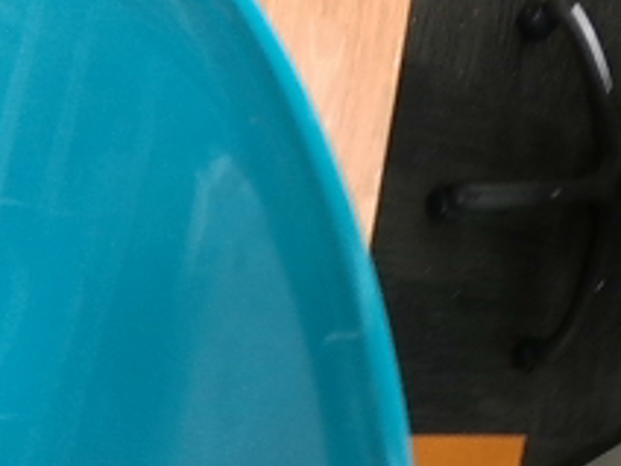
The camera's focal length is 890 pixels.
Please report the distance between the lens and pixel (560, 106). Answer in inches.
62.7in
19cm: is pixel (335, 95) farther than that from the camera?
Yes
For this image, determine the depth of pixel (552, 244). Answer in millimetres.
1622mm
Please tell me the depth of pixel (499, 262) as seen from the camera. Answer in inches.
61.2in
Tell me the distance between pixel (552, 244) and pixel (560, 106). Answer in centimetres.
24.8cm
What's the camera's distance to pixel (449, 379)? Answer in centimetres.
152.7cm
